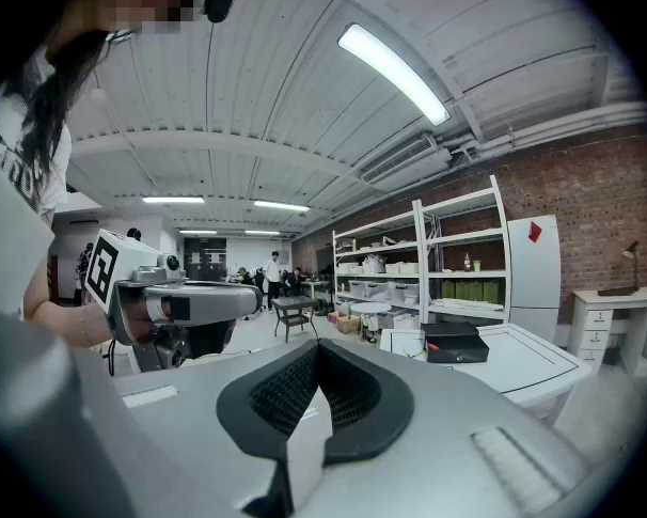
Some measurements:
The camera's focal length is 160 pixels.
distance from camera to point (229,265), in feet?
16.6

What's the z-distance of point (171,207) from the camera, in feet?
10.7

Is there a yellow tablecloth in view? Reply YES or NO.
NO

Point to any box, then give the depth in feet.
(454,344), 1.8 feet

